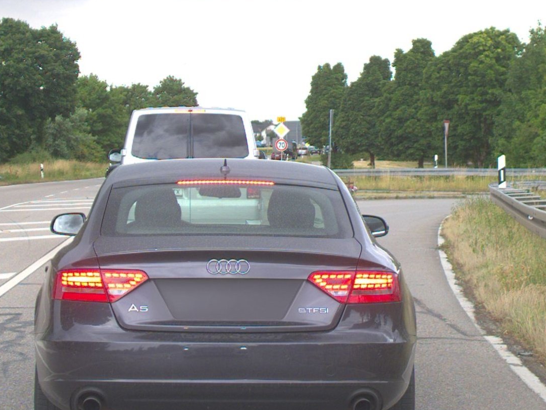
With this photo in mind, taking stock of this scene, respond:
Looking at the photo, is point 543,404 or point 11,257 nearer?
point 543,404

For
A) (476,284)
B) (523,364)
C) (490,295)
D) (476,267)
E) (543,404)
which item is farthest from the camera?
(476,267)

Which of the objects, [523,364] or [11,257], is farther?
[11,257]

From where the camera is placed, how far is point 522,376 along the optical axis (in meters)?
11.3

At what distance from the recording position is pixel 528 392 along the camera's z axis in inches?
418

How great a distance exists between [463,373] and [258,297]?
424 centimetres

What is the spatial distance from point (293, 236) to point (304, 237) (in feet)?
0.66

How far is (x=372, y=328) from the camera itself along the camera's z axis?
752 cm

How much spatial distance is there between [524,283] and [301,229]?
805 centimetres

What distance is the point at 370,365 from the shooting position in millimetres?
7446

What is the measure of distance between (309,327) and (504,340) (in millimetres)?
6100

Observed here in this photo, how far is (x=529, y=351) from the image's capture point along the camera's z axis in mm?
12580

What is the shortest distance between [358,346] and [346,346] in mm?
54

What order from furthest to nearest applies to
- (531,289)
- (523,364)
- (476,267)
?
(476,267) > (531,289) > (523,364)

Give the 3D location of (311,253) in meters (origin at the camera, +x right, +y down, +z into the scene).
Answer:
(0.17, 0.21, 7.58)

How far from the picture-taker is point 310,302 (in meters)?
7.52

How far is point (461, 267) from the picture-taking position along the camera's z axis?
68.5 ft

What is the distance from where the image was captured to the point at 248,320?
756 centimetres

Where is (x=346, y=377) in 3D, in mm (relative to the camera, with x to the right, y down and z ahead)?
(313, 733, 7443)

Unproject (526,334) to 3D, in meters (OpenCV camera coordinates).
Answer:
(1.96, 0.99, 13.51)

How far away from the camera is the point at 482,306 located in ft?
53.4

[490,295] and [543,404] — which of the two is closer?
[543,404]

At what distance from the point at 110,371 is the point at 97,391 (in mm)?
122
